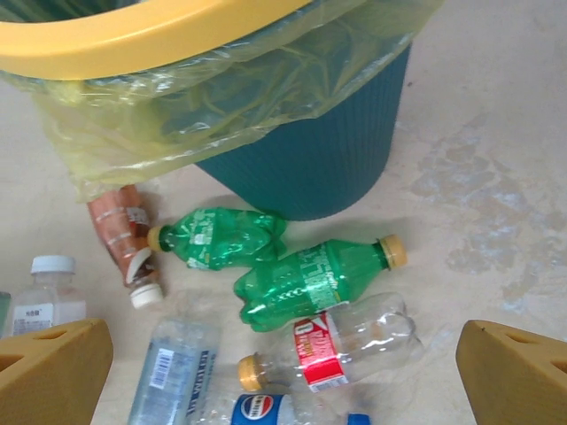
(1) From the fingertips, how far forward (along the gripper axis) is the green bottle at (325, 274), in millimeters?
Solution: 176 mm
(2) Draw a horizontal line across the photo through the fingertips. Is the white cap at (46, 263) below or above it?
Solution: Above
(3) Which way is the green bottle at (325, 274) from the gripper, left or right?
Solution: Right
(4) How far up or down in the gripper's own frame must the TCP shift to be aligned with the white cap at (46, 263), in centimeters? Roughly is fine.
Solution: 14 cm down
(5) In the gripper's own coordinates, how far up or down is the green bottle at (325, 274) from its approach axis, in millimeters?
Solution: 113 mm down
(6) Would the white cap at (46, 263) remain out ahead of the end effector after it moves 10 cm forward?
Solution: Yes
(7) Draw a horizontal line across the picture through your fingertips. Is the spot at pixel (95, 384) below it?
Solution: Yes
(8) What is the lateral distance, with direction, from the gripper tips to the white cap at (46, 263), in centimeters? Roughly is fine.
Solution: 25 cm to the left
